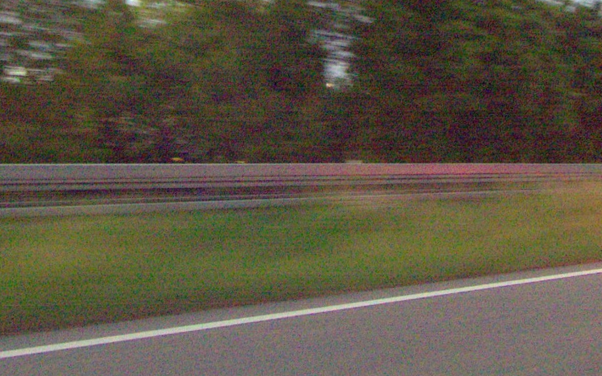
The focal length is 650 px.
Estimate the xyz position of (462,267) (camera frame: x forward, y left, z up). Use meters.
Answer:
(7.72, -1.83, -0.86)

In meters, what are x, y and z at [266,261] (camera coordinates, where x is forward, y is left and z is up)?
(7.47, 0.40, -0.80)

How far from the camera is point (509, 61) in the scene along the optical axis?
33.0 metres

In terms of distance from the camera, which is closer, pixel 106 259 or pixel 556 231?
pixel 106 259

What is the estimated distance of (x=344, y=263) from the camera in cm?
757

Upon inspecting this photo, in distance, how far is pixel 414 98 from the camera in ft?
96.4

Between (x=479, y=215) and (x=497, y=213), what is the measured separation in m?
0.75

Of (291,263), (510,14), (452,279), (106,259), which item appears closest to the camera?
(106,259)

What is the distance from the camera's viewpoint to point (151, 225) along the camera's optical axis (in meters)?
7.71

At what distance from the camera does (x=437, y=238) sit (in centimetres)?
858

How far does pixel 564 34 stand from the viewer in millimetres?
33992

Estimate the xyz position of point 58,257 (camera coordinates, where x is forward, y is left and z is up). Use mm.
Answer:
(5914, 2271, -626)

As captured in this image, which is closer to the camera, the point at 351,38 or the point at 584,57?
the point at 351,38

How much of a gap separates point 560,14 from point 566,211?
26017mm

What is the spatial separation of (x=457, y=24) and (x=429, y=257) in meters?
20.0

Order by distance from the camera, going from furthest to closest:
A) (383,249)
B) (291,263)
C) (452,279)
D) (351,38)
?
(351,38) → (383,249) → (452,279) → (291,263)

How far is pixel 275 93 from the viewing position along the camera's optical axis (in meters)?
27.3

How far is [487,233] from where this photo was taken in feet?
29.9

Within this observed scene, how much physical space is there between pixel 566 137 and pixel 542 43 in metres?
8.10

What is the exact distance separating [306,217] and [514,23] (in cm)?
2182

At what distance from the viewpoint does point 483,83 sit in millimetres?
30967

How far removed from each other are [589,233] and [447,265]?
3170 mm

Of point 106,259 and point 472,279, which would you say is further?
point 472,279
